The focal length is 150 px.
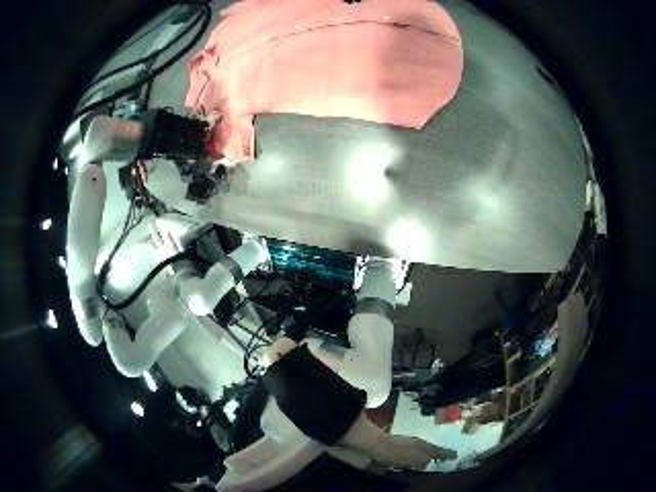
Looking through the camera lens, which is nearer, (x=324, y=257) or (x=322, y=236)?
(x=322, y=236)

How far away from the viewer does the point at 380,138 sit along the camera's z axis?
0.20 m

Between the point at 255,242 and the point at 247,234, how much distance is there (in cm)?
5.2

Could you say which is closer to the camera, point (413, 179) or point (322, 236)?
point (413, 179)

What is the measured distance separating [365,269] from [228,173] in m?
0.45

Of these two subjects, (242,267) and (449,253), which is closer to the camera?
(449,253)

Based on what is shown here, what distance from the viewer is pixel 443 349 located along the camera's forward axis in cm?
143.9

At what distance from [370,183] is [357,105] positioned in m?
0.12

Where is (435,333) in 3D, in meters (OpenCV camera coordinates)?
(1.311, 1.057, 1.364)

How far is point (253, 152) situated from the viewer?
11.04 inches

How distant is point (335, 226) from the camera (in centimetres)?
30.5

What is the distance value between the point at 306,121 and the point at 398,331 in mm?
2067

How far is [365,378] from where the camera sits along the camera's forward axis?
0.553 ft

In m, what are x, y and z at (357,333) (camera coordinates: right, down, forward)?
(0.065, 0.169, 0.257)

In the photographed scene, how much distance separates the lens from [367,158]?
0.724ft

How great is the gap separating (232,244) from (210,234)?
35.3 centimetres

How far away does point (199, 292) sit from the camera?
341 millimetres

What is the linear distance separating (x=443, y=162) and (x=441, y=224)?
0.10 metres

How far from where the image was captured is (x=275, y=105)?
0.674 ft

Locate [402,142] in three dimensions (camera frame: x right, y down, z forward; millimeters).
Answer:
(119, -148, 188)

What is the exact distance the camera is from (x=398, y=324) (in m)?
1.51

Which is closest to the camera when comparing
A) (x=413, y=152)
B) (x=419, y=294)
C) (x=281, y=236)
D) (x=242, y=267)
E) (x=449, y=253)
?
(x=413, y=152)

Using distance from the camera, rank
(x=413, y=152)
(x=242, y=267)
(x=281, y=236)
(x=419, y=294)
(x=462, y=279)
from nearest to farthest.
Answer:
1. (x=413, y=152)
2. (x=281, y=236)
3. (x=242, y=267)
4. (x=462, y=279)
5. (x=419, y=294)
